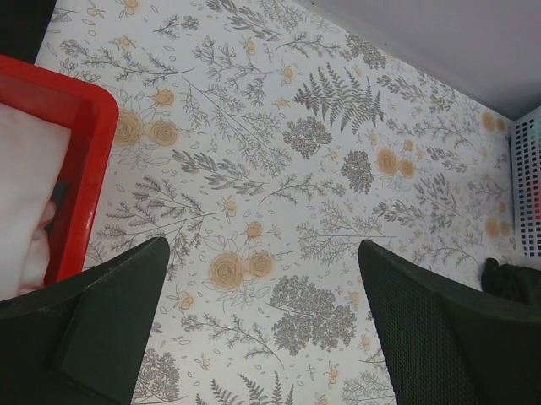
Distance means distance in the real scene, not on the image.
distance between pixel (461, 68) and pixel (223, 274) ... 21.7 in
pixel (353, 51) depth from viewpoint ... 19.1 in
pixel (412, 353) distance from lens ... 3.7 in
